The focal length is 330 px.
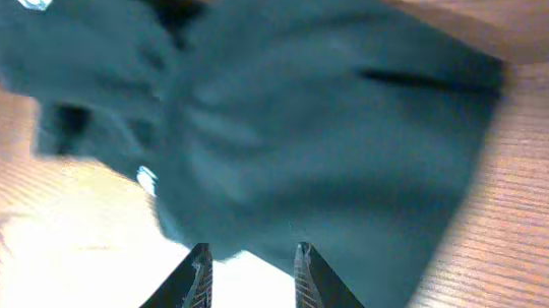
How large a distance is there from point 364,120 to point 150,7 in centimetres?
19.7

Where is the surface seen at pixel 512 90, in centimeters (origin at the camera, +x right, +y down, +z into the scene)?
(13.6, -3.6, 19.6)

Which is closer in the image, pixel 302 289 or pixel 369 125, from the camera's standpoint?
pixel 302 289

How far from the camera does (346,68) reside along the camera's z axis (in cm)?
22.1

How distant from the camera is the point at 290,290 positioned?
25.1 centimetres

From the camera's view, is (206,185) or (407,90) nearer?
(407,90)

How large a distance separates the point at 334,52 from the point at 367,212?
10.8 centimetres

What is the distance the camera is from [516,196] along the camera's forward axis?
0.197 meters

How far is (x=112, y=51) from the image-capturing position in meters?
0.277

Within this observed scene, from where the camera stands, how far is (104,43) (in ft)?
0.907

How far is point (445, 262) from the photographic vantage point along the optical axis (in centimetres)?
21.2

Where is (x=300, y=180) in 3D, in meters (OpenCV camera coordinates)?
(0.018, 0.018, 0.231)

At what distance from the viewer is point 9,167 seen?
375 millimetres

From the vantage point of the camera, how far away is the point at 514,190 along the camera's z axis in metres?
0.198

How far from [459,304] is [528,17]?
0.173 meters

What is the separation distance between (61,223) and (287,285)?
0.259 meters

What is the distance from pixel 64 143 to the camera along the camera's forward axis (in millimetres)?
328

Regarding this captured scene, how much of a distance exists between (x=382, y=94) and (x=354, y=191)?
6.5 centimetres

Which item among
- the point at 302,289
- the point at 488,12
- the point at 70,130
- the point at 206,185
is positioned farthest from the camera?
the point at 70,130

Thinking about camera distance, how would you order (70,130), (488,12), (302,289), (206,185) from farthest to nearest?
(70,130) > (206,185) > (488,12) > (302,289)

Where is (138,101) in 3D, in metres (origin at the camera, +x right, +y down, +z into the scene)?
(-0.118, -0.046, 0.278)

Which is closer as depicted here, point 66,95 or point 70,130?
point 66,95

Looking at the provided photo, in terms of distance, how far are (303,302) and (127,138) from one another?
0.252 metres
